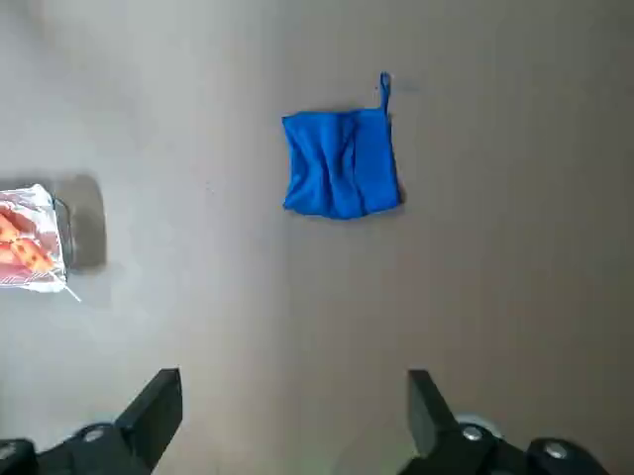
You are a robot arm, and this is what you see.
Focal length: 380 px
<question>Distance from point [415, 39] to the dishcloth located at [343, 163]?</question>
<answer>19.2 cm</answer>
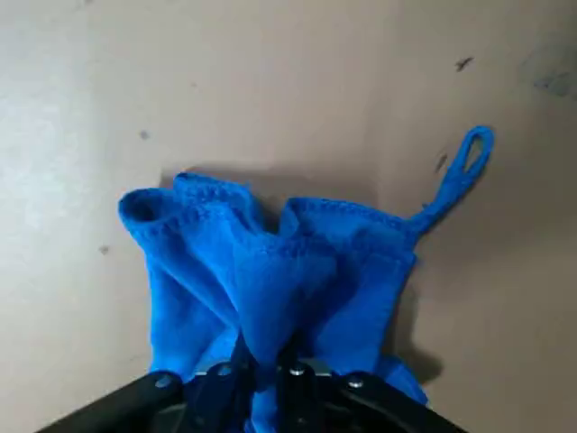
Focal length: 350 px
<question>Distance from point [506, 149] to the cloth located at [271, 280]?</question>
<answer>10.5 cm</answer>
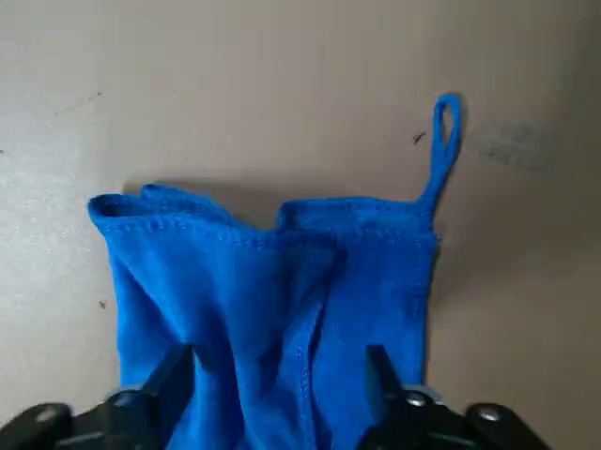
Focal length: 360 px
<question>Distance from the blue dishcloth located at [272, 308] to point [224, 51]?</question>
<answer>10.4 cm</answer>
